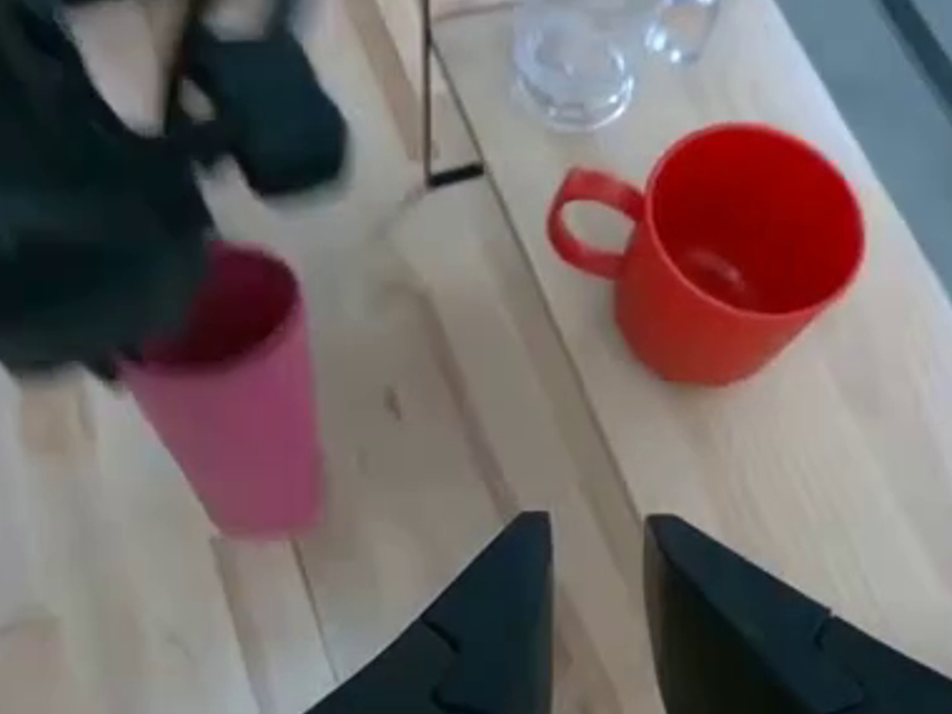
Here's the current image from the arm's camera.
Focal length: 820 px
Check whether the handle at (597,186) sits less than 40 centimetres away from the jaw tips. Yep
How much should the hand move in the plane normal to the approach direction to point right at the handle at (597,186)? 1.1 centimetres to the right, then 2.4 centimetres up
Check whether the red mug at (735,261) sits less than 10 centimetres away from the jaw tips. Nope
